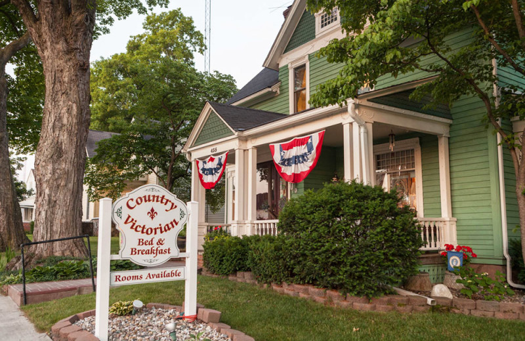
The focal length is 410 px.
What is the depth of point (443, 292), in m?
6.750
